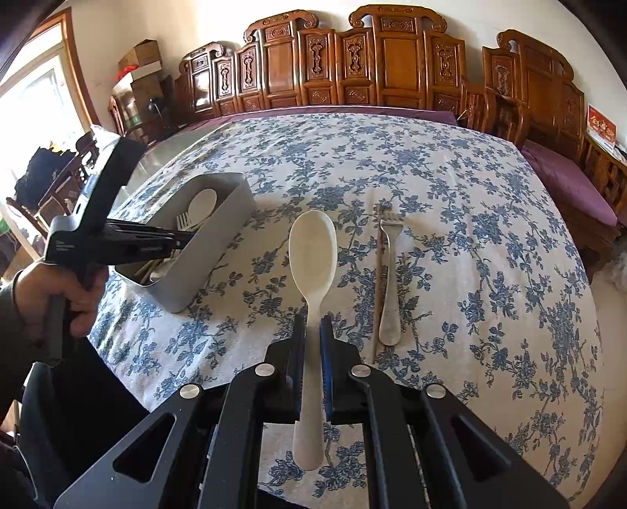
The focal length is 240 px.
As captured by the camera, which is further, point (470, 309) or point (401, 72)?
point (401, 72)

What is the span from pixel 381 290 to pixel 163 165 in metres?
0.74

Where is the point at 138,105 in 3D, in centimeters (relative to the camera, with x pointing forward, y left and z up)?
(124.6, 140.5, 128.8)

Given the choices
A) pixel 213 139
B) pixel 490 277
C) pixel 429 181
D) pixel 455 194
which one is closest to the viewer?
pixel 490 277

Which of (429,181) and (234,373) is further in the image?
(429,181)

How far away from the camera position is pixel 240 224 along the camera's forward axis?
1.041ft

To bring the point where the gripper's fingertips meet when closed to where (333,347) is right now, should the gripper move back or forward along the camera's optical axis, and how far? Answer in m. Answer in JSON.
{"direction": "back", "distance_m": 0.034}

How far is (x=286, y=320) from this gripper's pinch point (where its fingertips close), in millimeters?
98

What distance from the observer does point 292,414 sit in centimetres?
6.5

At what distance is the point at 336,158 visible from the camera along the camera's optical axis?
420 millimetres

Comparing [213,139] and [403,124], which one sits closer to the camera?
[403,124]

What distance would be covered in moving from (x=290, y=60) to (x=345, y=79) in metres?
0.37

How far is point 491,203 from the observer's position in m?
0.29

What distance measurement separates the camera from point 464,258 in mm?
235

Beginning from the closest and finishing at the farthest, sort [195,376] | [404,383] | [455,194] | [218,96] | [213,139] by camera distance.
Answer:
[404,383], [195,376], [455,194], [213,139], [218,96]

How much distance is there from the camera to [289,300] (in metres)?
0.24

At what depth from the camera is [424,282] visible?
226 millimetres

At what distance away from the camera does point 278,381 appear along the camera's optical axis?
0.08m

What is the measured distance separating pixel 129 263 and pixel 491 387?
1.053 ft

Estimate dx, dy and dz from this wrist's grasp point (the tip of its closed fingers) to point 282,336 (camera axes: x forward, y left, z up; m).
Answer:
(0.084, 0.028, -0.029)

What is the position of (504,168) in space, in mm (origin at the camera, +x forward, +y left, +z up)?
(357, -405, 201)

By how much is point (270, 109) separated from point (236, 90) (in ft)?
1.07

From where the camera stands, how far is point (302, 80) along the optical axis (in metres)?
1.12

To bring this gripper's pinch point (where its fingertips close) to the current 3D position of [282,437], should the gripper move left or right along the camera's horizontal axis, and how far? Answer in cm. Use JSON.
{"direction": "left", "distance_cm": 2.4}

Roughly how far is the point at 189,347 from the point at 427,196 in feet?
1.18

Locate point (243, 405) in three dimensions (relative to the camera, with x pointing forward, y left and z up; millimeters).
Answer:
(61, 20, -42)

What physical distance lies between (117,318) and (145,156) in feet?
2.91
